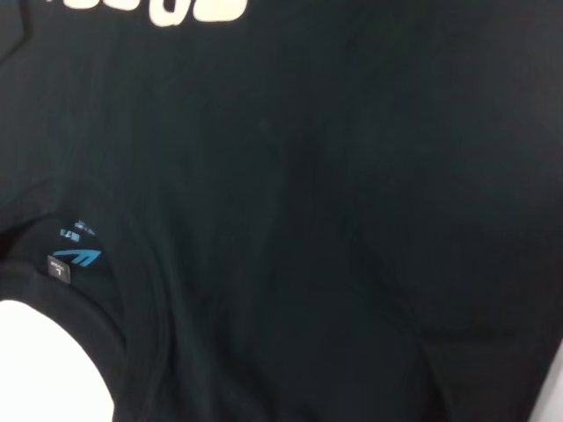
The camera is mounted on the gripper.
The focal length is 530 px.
Prompt: i need the depth for the spot at pixel 478,123
Response: ~19.6 cm.

Prompt: Out of the spot at pixel 20,80 and the spot at pixel 508,136, which is closer in?
Response: The spot at pixel 508,136.

Prompt: Could you check if the spot at pixel 326,38 is closer to the camera than 12 cm?
Response: No.

Prompt: What is the distance between the camera and the spot at pixel 495,251?
Response: ~18.8 cm.

